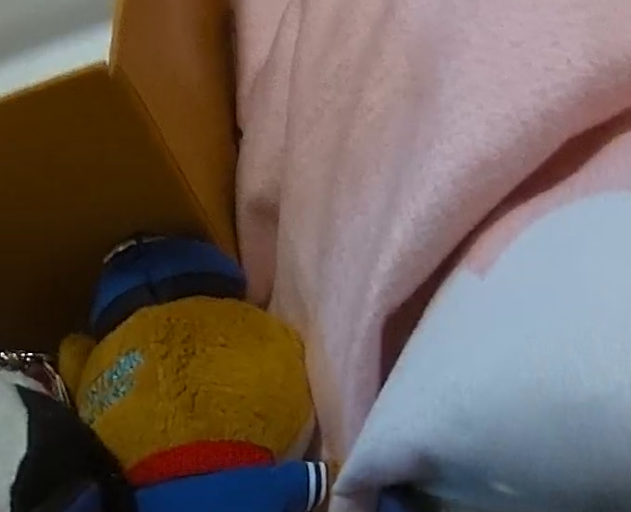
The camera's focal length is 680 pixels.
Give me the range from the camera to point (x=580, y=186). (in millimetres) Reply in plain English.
In camera coordinates, point (x=580, y=186) has a depth of 131 mm.
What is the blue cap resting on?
The blue cap is on the head of a fuzzy yellow-brown plush toy.
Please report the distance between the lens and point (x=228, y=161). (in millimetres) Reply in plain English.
Relative to the camera, point (x=228, y=161) sits at a depth of 242 mm.
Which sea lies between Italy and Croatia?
The Adriatic Sea lies between Italy and Croatia.
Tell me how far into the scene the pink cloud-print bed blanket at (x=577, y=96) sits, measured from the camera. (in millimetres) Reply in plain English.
From the lens, the pink cloud-print bed blanket at (x=577, y=96) is about 136 mm away.
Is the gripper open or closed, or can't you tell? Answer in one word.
Unclear
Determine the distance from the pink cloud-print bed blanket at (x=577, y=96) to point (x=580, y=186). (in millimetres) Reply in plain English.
The 3D distance between the pink cloud-print bed blanket at (x=577, y=96) and point (x=580, y=186) comes to 20 mm.
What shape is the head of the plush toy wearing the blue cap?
Its head is round, like a ball.
